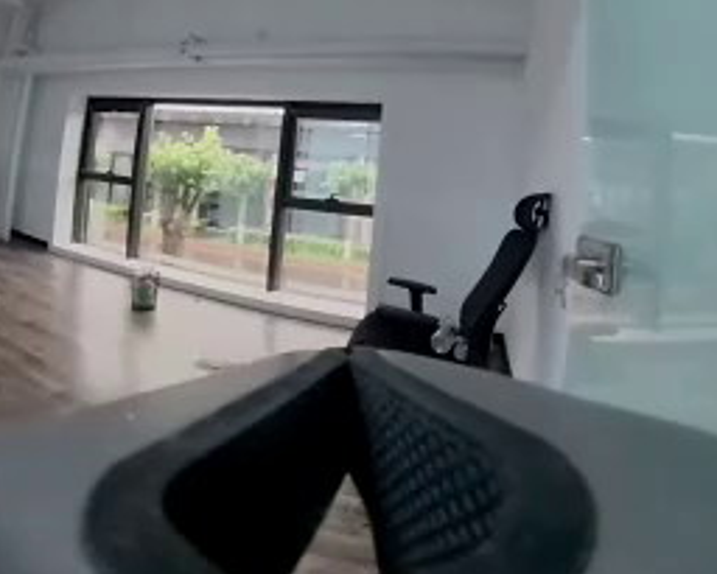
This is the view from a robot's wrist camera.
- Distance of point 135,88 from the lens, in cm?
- Depth: 368.4 cm.
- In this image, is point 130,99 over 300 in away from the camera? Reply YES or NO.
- NO
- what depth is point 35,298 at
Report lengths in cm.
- 286.4 cm or so.
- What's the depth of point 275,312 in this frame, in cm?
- It's about 359.3 cm away.
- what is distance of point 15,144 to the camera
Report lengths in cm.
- Maybe 397.4 cm.
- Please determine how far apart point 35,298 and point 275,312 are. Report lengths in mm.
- I get 1919 mm.
